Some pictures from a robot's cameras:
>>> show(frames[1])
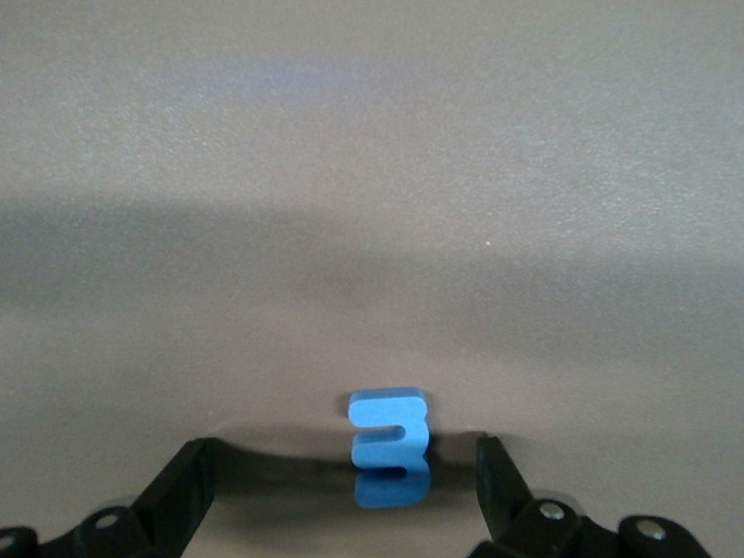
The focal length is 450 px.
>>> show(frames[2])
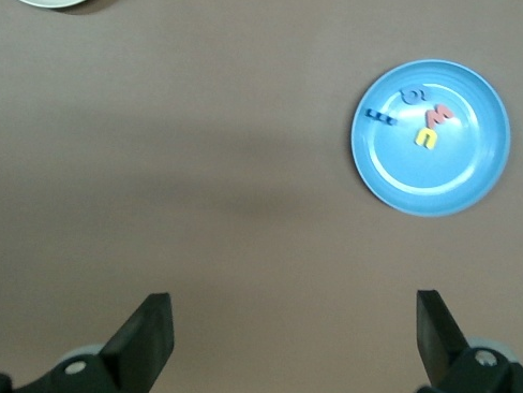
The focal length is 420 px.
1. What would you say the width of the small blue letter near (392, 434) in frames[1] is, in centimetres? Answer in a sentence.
My estimate is 2.4 cm.
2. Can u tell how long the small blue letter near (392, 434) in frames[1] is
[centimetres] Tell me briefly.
Probably 3.8 cm.
